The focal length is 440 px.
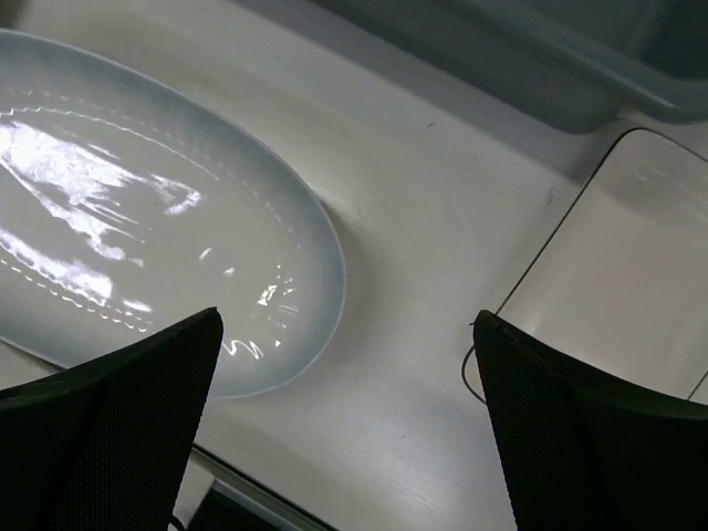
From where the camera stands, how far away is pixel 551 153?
36.0 centimetres

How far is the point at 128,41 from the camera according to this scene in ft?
1.263

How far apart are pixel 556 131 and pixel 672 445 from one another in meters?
0.355

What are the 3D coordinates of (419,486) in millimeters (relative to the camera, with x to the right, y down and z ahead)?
(47, 188, 362)

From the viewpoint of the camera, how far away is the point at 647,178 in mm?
354

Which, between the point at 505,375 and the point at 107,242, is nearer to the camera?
the point at 505,375

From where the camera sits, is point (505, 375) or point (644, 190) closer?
point (505, 375)

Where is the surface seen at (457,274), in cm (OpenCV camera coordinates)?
(7.8, 1.0, 36.4)

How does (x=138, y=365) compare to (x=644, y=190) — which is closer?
(x=138, y=365)

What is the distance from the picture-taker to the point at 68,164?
1.220 feet

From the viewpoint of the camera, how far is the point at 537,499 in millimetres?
94

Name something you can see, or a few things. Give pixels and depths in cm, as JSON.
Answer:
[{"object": "cream rounded-rectangle plate", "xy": [620, 278], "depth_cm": 35.5}, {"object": "bin", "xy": [553, 56], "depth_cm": 22.2}]

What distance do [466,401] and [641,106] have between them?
0.248 meters

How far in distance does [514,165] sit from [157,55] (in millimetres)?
327

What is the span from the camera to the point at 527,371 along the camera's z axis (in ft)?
0.329

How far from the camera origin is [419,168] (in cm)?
36.7

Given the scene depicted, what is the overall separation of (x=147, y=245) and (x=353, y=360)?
20.7 centimetres

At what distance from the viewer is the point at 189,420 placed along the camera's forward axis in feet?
0.400
